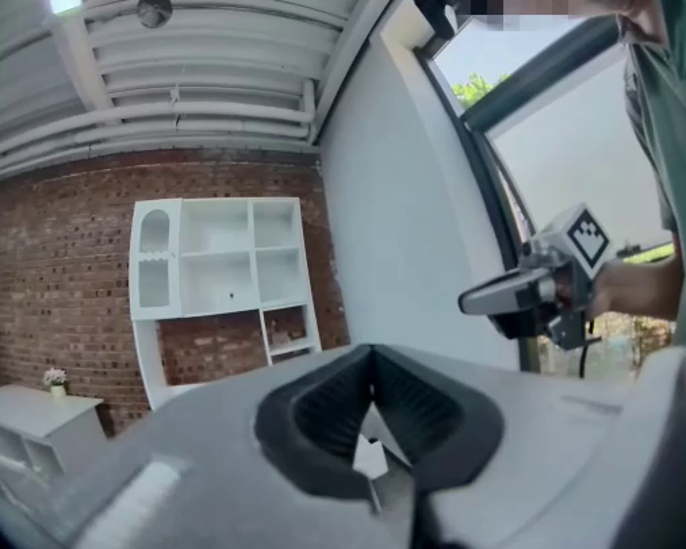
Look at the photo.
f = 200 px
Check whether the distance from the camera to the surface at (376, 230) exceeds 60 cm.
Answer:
yes
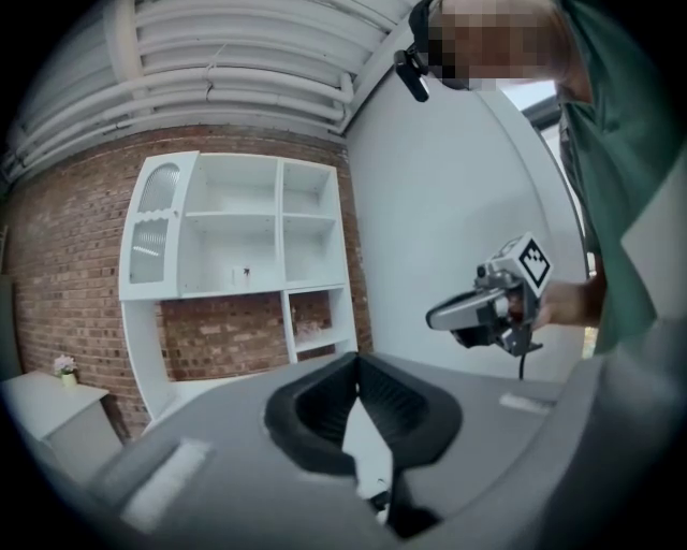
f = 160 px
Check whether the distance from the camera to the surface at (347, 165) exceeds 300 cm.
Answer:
no
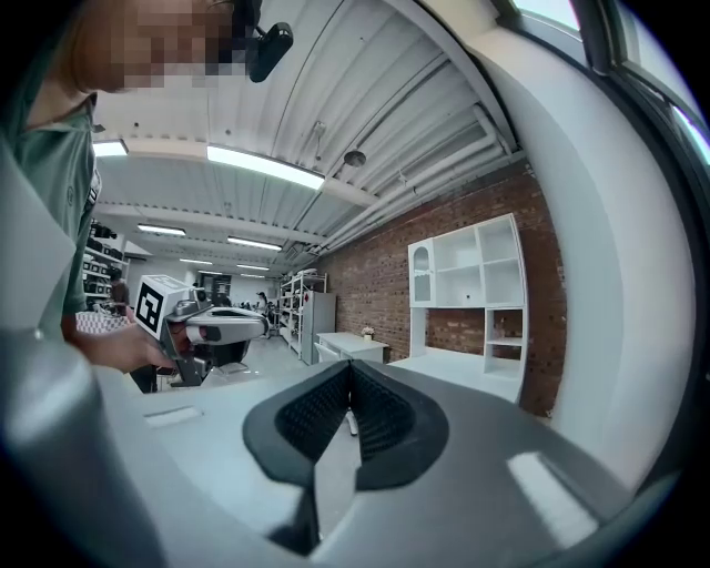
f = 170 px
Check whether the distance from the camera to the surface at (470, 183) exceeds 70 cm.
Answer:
yes
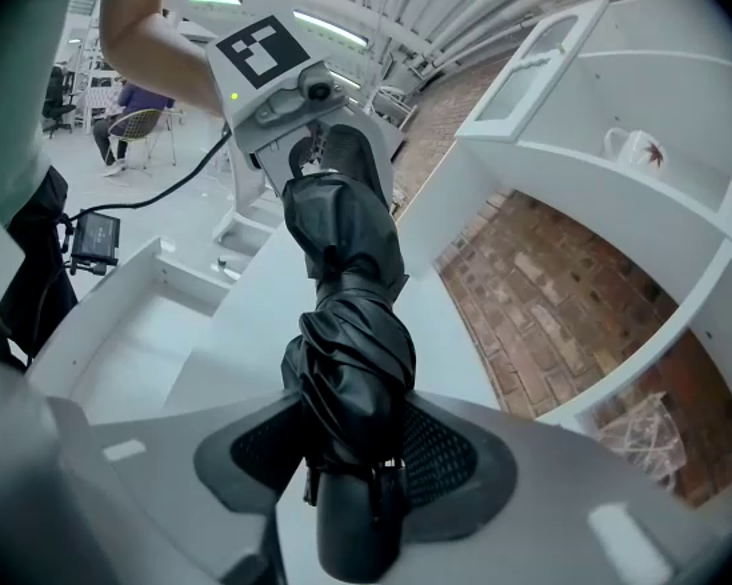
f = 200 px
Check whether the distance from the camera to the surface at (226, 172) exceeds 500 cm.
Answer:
no
